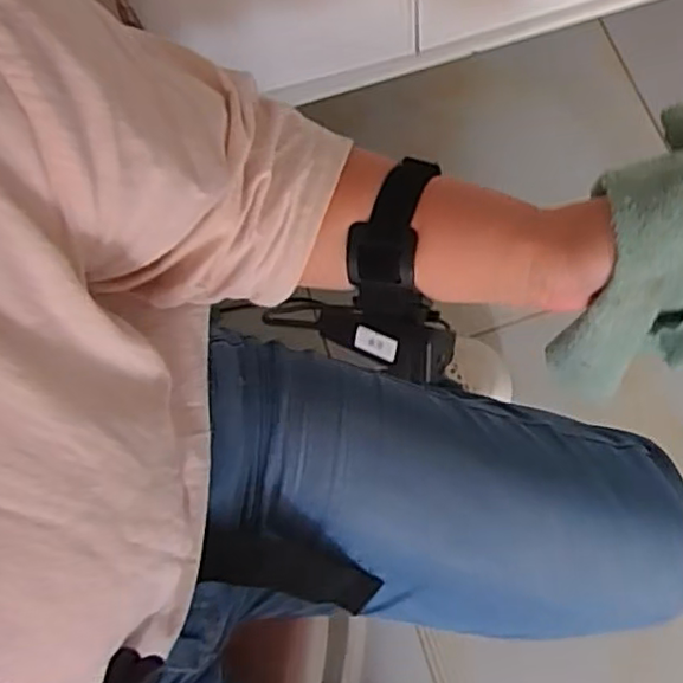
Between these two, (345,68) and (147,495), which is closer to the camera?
(147,495)

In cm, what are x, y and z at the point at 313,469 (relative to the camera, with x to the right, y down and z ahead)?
(-1.7, 8.5, 52.4)

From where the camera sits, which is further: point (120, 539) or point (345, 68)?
point (345, 68)

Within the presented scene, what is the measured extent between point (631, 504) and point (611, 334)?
8.12 inches

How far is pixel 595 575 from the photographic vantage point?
1.678ft

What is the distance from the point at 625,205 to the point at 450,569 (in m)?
0.306

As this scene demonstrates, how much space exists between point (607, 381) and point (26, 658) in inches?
11.72

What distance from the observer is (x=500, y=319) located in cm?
97.7

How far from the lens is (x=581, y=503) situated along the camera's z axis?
520 mm

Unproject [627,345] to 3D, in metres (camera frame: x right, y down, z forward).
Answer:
(0.148, 0.002, 0.378)

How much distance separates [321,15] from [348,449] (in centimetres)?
36.7

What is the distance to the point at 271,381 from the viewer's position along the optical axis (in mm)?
539

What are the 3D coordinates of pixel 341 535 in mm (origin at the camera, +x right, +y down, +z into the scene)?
(2, 130, 526)

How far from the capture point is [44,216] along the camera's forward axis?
236 mm

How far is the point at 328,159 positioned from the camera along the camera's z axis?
1.209 feet

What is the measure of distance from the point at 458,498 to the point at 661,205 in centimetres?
27.9

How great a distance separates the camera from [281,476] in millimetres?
521

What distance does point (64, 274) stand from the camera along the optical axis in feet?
0.797

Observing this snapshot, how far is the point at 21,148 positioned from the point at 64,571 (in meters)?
0.136

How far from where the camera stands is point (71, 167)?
23.7cm
